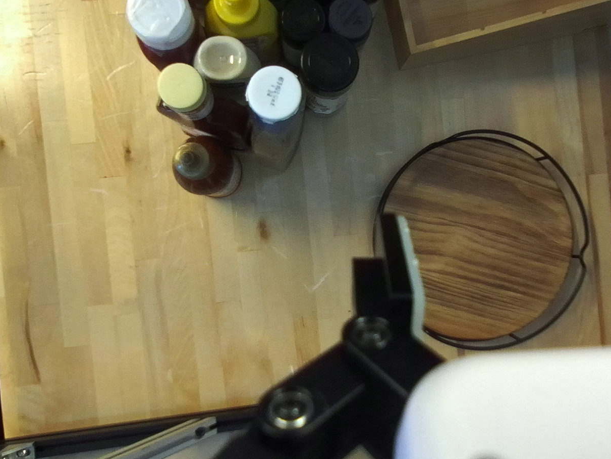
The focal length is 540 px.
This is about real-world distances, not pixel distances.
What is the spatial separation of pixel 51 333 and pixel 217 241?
0.21m

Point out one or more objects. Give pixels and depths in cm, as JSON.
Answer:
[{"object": "bigger wooden box", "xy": [532, 0], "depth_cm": 61.2}, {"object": "round wooden tray", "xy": [481, 234], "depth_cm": 59.6}]

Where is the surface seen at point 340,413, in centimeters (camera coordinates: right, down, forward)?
(0.7, 3.3, 9.7)

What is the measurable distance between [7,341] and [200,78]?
1.310 ft

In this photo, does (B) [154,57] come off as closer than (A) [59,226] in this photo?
Yes

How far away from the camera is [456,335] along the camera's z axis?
0.60 meters

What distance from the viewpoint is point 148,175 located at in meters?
0.62

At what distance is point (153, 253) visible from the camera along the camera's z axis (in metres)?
0.62

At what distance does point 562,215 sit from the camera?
600 millimetres

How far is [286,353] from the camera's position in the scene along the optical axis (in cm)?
62.1

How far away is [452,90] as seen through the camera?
0.62 meters

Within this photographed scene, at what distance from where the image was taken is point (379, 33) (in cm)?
61.9

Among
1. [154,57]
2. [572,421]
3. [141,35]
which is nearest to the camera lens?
[572,421]

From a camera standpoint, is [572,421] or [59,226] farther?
[59,226]

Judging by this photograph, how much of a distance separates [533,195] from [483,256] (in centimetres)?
9.1

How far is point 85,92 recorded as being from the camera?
0.61 meters

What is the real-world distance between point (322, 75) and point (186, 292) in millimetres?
289

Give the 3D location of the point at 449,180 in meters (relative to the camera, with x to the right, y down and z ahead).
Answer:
(0.163, -0.055, 0.596)
